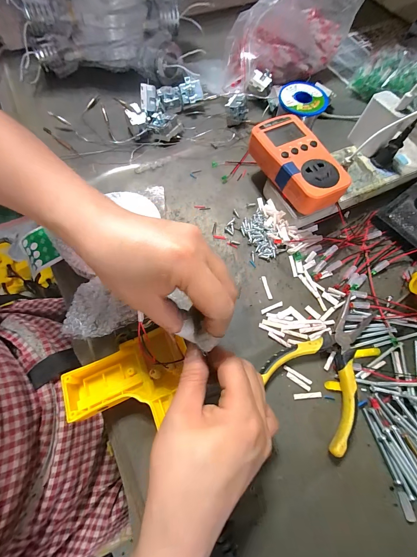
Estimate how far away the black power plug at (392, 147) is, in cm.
30.7
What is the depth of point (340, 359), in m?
0.244
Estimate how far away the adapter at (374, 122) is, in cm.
31.4
